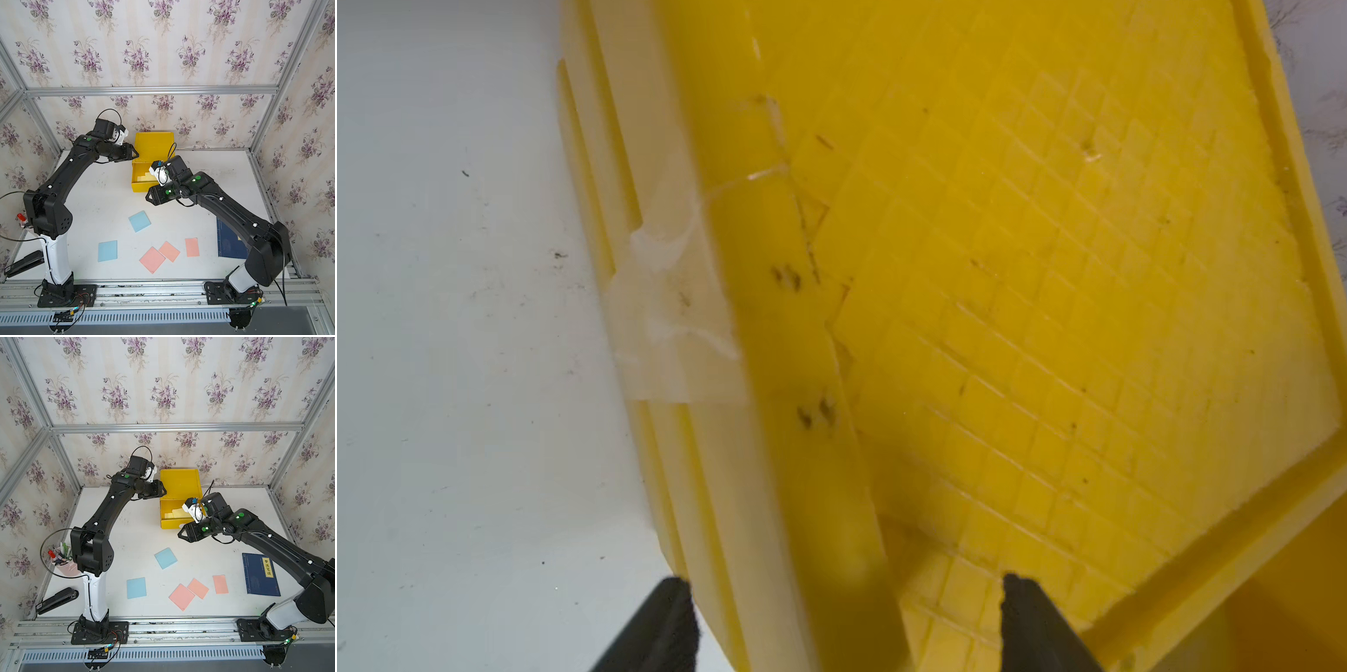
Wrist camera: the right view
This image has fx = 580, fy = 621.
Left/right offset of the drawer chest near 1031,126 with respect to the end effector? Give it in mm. right 38
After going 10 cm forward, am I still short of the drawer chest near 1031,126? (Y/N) N
